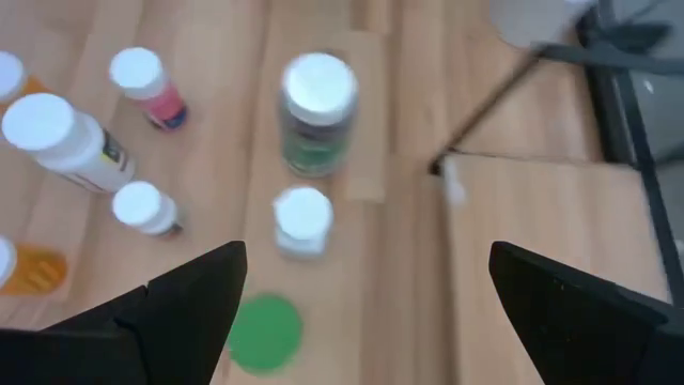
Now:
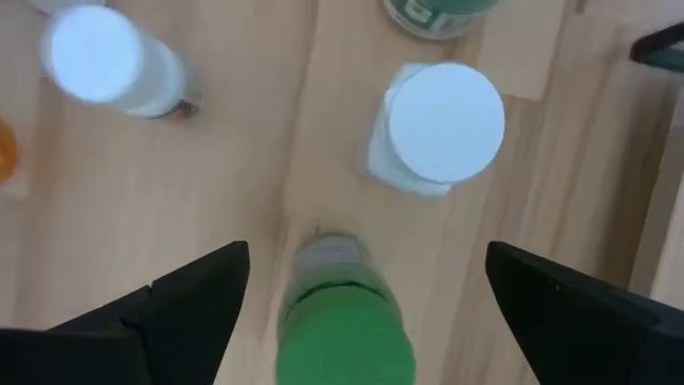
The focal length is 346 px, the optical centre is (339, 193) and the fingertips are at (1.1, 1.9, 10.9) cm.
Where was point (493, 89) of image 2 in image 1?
[323, 196]
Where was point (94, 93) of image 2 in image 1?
[133, 220]
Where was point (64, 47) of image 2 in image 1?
[122, 200]
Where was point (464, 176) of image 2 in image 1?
[316, 235]
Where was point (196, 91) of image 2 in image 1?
[182, 218]
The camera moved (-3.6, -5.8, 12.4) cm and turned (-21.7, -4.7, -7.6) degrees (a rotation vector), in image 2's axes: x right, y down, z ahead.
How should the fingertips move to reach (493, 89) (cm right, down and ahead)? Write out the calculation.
Same point in image 1: (323, 196)
Lens distortion: small
With the camera's turn undone = (323, 196) rotated by (21.7, 4.7, 7.6) degrees = (360, 59)
Parallax in x = 360 - 493 = -133 px
Pixels from centre = 360 - 339 = 21 px
Depth = (focal length * move right - pixels from centre * move ahead) / parallax = (346 * (-3.6) - 21 * 12.4) / (-133) = (-1245.6 - 260.4) / (-133) = -1506 / (-133) = 11.3 cm
Right of the camera = (x - centre x) * depth / focal length = (493 - 339) * 11.3 / 346 = 5.0 cm
Down from the camera = (y - centre y) * depth / focal length = (89 - 193) * 11.3 / 346 = -3.4 cm
From the fingertips = (right, down, depth) - fingertips = (5.0, -3.4, 11.3) - (1.1, 1.9, 10.9) = (3.9, -5.3, 0.4) cm
Between the fingers? no
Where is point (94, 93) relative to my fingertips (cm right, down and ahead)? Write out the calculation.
Same point in image 1: (133, 220)
Lens distortion: small
With the camera's turn undone = (133, 220) rotated by (21.7, 4.7, 7.6) degrees = (166, 61)
Parallax in x = 166 - 94 = 72 px
Pixels from centre = 166 - 339 = -173 px
Depth = (focal length * move right - pixels from centre * move ahead) / parallax = (346 * (-3.6) - (-173) * 12.4) / 72 = (-1245.6 - (-2145.2)) / 72 = 899.6 / 72 = 12.5 cm
Right of the camera ≈ -9.0 cm
Down from the camera ≈ -3.7 cm
From the fingertips = (right, down, depth) - fingertips = (-9.0, -3.7, 12.5) - (1.1, 1.9, 10.9) = (-10.1, -5.6, 1.6) cm
Between the fingers? no
